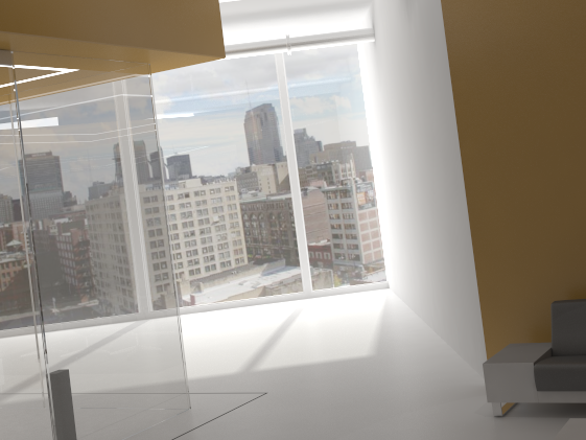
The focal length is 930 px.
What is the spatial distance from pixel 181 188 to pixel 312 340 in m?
5.34

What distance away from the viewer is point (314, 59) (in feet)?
53.2

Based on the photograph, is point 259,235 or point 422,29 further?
point 259,235

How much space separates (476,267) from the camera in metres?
8.23

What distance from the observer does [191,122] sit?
53.2 feet

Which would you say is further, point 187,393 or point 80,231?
point 187,393

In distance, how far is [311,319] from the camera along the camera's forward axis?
13.7 meters

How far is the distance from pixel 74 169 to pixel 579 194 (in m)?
4.23

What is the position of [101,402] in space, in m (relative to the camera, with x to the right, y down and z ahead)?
(-1.58, 1.51, 7.84)

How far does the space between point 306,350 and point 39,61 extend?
515 centimetres

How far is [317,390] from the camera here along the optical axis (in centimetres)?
896

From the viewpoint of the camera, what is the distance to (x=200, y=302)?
16.3 meters

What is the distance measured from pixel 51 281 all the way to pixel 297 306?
8232 mm

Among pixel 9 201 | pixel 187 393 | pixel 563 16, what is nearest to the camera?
pixel 9 201

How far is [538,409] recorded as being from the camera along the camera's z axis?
287 inches

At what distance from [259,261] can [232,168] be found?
1.70 meters

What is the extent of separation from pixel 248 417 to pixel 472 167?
2.95 meters

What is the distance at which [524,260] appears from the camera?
801 cm

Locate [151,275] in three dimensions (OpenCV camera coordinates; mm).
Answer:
(-1286, 501, 8537)

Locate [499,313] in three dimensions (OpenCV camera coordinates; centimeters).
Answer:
(181, 81, 817)

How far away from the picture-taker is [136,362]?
826cm

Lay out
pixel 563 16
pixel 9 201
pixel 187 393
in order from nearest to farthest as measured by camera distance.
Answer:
1. pixel 9 201
2. pixel 563 16
3. pixel 187 393
